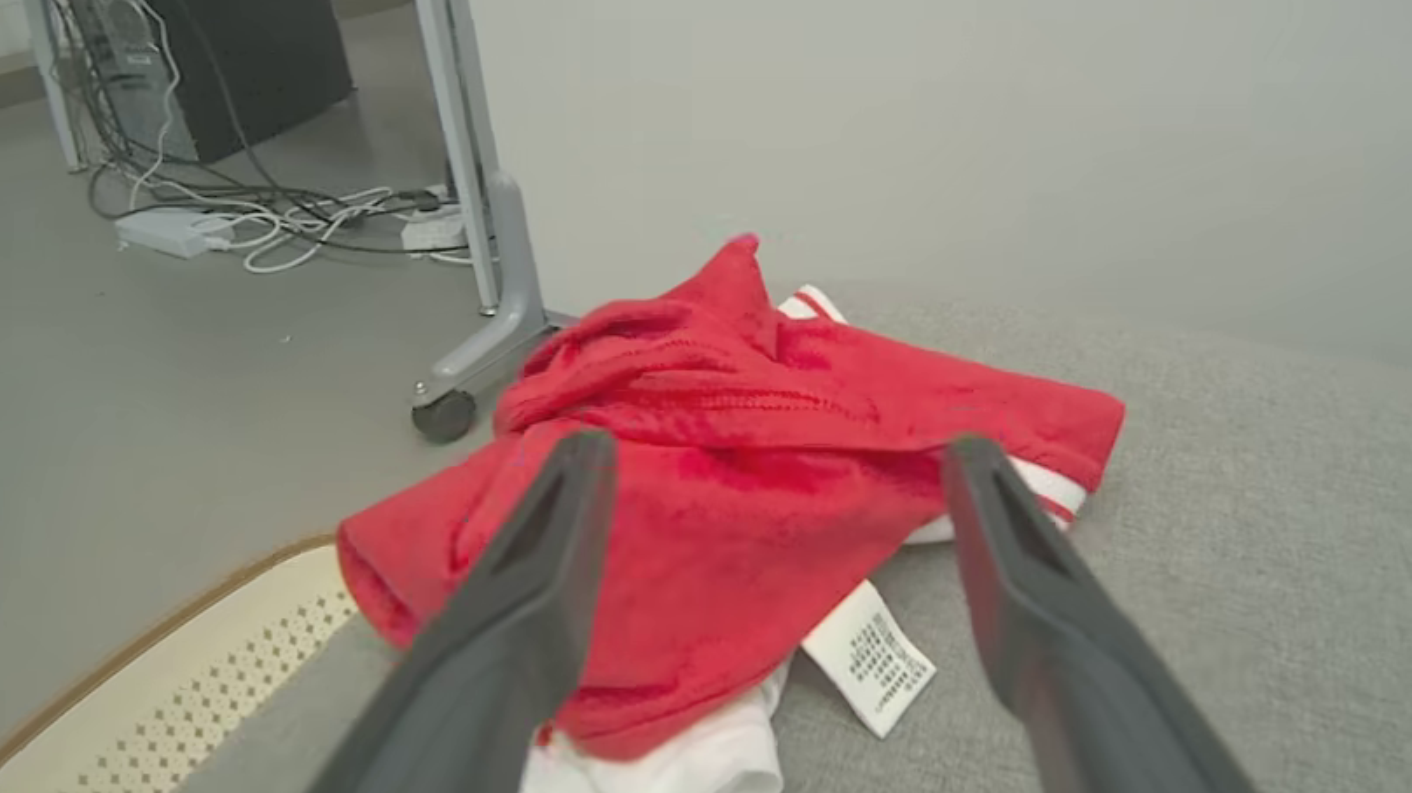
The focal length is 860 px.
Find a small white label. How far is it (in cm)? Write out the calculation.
Location: (862, 648)
Endpoints: (833, 611), (910, 704)
Apparent size = √((910 − 833)² + (704 − 611)²) = 121 px
Real size ≈ 3.1 cm
Distance = focal length × real size ÷ apparent size = 860 × 3.1 ÷ 121 = 22.0 cm
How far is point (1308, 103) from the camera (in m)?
0.57
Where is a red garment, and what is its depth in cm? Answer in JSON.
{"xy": [783, 418], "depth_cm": 22.8}
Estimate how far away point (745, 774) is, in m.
0.19
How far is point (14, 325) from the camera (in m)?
1.11
